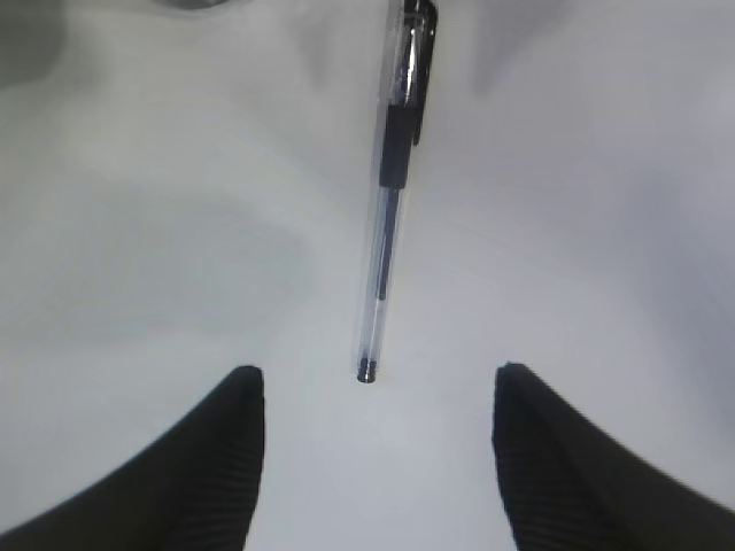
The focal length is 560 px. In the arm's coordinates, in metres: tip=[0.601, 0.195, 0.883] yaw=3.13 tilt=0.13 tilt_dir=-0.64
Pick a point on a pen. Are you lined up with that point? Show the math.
Pen: pixel (396, 150)
Where the gripper would land: (404, 259)
Error right in the image: about -0.004 m
Error up in the image: about 0.043 m
Image right, in the arm's axes = (cos(yaw), sin(yaw)) = (cos(3.13), sin(3.13)) = (-1.000, 0.012)
Image up, in the arm's axes = (-sin(yaw), cos(yaw)) = (-0.012, -1.000)
Move = error right * image right + error up * image up = -0.004 * (-1.000, 0.012) + 0.043 * (-0.012, -1.000) = (0.003, -0.043) m
Target = tip + move = (0.601, 0.195) + (0.003, -0.043) = (0.604, 0.152) m
Length of the move = sqrt(0.003^2 + (-0.043)^2) = 0.043 m
Lined up (within 0.02 m)? 0.043 >= 0.02, so no
